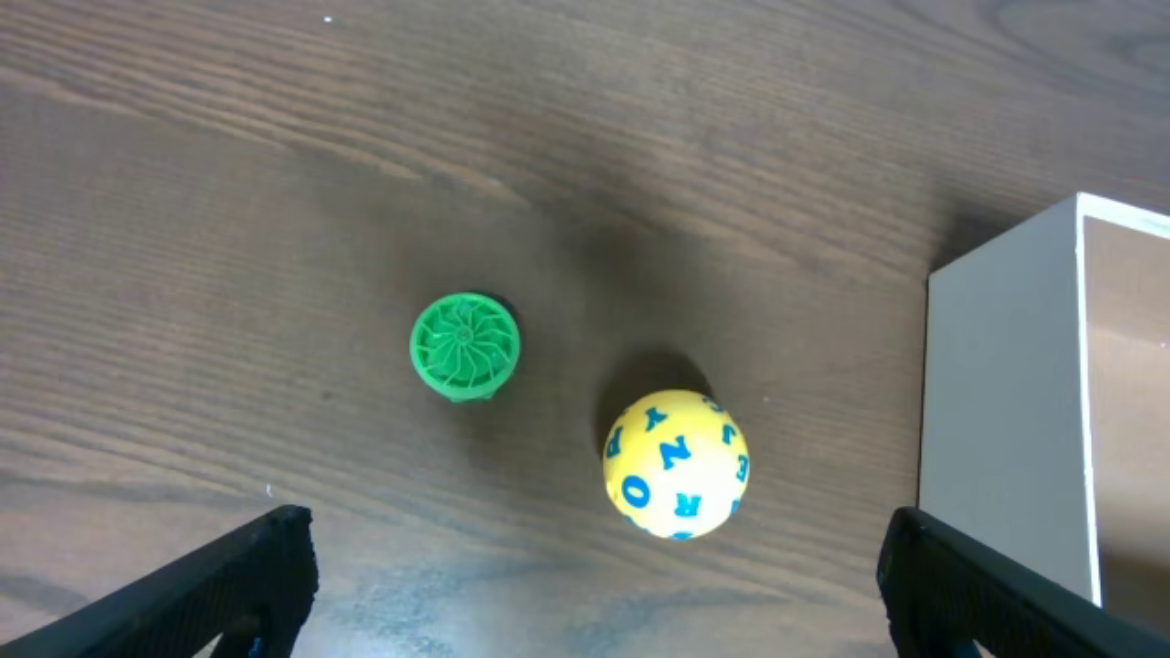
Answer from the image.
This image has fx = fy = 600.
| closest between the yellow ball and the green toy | the yellow ball |
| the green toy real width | 5.2 cm |
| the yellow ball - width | 6.2 cm |
